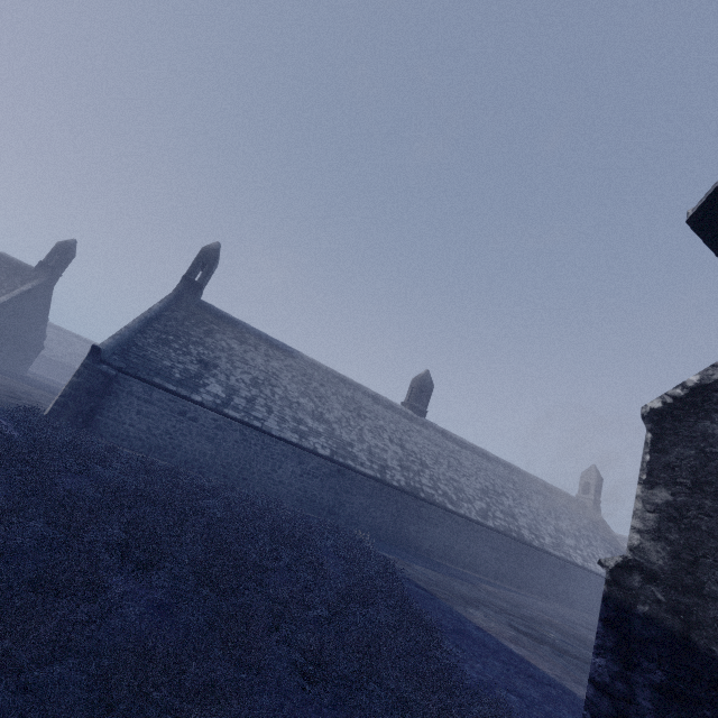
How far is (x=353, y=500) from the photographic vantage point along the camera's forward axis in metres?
19.2

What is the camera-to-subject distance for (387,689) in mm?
3562

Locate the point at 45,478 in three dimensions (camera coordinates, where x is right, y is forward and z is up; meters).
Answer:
(-4.83, 5.53, -1.84)

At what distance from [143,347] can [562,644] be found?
19910mm

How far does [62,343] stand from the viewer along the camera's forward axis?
67.8 meters

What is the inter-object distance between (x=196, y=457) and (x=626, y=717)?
16255mm

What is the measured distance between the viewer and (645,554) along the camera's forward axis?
3.82m

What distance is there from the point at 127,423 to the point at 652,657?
56.9 ft

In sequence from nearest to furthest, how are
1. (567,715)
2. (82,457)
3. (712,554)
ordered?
(712,554) → (567,715) → (82,457)

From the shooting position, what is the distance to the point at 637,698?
11.1ft

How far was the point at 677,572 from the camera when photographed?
360cm

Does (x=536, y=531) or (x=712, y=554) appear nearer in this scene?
(x=712, y=554)

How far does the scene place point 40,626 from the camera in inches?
92.1

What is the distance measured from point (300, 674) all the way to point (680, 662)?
3589 millimetres

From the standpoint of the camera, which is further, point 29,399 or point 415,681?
point 29,399

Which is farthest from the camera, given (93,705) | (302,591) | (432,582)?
(432,582)

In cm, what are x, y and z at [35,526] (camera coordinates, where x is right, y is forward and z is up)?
(-343, 380, -178)

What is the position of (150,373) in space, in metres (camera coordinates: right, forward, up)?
(-9.32, 16.08, -0.63)

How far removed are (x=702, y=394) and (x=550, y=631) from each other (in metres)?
12.7

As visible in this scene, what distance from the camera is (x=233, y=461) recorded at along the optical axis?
1689 centimetres

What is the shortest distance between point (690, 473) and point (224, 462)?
1656 cm

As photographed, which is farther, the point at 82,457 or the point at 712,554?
the point at 82,457

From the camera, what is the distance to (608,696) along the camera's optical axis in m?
3.50
